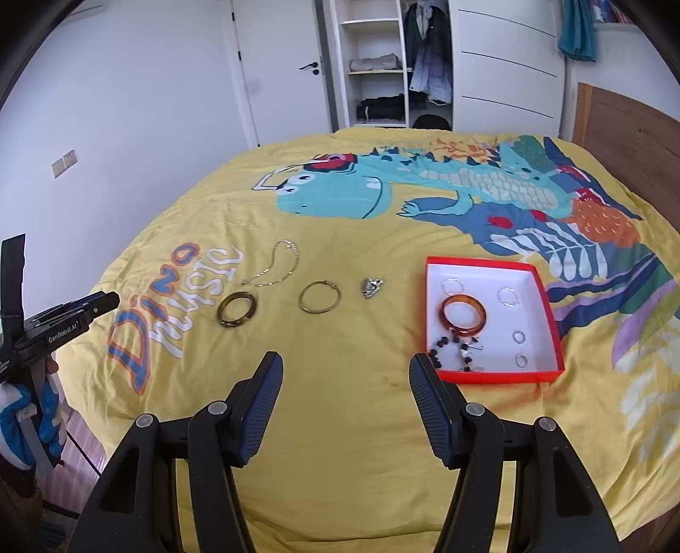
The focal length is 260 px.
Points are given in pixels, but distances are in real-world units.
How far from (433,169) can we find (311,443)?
2.603ft

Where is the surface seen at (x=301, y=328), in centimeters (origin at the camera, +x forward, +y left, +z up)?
(39.5, 6.9, -5.8)

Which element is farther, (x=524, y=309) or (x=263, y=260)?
(x=263, y=260)

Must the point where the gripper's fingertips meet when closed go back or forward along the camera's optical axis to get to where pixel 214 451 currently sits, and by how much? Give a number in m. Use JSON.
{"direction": "back", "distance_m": 0.075}

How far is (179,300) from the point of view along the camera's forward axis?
17.73 inches

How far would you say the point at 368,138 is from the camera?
1.022 meters

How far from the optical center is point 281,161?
3.148ft

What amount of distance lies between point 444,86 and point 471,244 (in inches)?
51.34

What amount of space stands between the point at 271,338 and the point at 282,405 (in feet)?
0.369

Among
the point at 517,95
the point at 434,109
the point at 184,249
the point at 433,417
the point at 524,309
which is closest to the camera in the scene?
the point at 433,417

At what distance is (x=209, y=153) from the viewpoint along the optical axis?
1.746 m

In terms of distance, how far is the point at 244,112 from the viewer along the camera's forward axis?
6.321 feet

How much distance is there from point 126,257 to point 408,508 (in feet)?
3.129

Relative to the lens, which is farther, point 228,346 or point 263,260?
point 263,260

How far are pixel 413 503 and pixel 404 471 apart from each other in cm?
4.1

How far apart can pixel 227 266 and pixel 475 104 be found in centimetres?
156.1

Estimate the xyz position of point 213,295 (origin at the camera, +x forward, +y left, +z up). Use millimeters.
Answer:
(460, 255, -10)

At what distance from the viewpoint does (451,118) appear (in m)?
1.258

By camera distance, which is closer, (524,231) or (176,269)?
(524,231)

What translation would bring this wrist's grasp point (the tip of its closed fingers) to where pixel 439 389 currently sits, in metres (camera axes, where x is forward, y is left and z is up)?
(-0.043, -0.033, 0.001)

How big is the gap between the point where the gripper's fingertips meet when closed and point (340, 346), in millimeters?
240

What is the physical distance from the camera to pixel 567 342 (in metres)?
0.286

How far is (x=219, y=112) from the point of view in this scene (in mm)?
1690

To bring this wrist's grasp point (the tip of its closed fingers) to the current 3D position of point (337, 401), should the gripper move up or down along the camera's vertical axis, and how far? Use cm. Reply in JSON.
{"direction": "down", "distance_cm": 10.2}

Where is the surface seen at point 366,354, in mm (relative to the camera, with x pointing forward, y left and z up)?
(350, -28, -88)

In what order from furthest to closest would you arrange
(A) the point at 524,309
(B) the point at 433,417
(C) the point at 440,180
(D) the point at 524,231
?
(C) the point at 440,180 → (D) the point at 524,231 → (A) the point at 524,309 → (B) the point at 433,417

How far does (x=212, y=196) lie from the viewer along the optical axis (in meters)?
0.802
